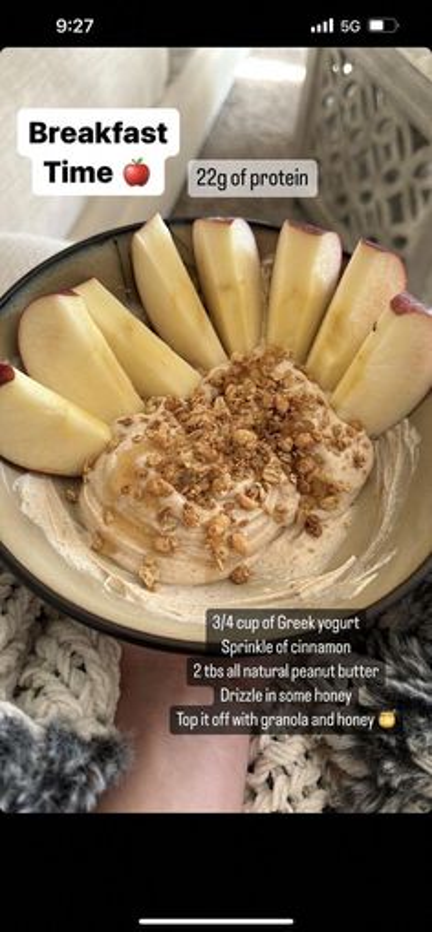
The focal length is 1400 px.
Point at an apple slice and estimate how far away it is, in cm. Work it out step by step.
Location: (172, 296)
Edge pixels: (141, 227), (205, 368)
Size in the image = sqrt((205 - 141)^2 + (368 - 227)^2) = 155 px
Real size: about 6.3 cm
Distance = focal length * real size / size in the image = 1400 * 6.3 / 155 = 56.9 cm
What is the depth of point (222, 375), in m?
0.560
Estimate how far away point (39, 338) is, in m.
0.538
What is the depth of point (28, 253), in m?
0.593
